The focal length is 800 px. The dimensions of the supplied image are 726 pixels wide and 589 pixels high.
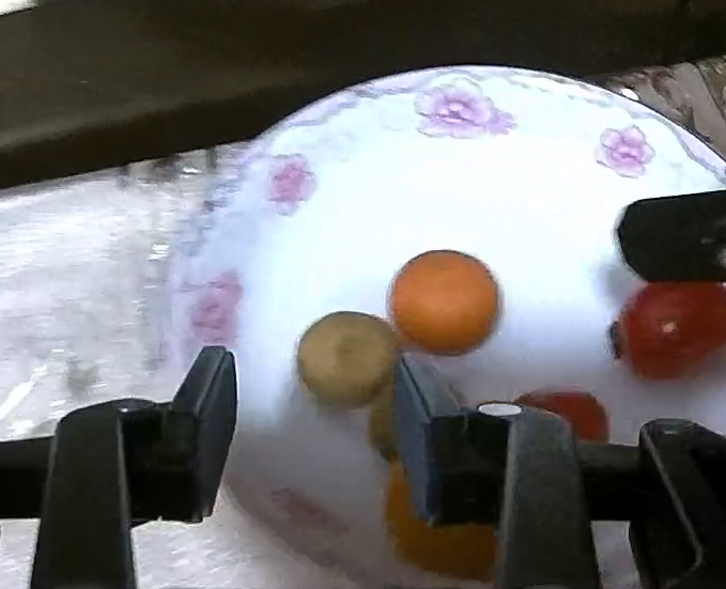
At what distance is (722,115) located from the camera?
0.29 m

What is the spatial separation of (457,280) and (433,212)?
45mm

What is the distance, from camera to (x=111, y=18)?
232mm

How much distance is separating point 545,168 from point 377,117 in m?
0.06

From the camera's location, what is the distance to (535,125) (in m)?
0.26

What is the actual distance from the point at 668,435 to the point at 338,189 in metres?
0.17

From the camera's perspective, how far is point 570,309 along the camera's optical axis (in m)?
0.24

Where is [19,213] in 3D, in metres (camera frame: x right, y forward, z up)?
(-0.119, 0.257, 0.026)

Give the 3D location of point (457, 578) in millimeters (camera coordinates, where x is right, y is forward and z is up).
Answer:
(22, 173, -65)

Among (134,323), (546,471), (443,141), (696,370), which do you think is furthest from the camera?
(443,141)

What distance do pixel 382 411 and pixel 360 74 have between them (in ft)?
0.44

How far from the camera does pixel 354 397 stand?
0.20m

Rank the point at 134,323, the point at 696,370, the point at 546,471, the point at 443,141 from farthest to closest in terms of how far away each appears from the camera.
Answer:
the point at 443,141 → the point at 134,323 → the point at 696,370 → the point at 546,471

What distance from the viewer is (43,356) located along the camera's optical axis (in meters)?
0.23

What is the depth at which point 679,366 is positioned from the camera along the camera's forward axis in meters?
0.21

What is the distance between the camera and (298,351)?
20.7cm

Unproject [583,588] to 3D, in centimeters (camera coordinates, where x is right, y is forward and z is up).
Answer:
(2.0, 6.7, -2.7)

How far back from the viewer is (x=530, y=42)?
29.2 cm

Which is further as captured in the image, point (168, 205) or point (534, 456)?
point (168, 205)

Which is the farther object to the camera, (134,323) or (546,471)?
(134,323)

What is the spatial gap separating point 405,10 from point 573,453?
208mm

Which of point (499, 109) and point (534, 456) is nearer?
point (534, 456)

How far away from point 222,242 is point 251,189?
20mm
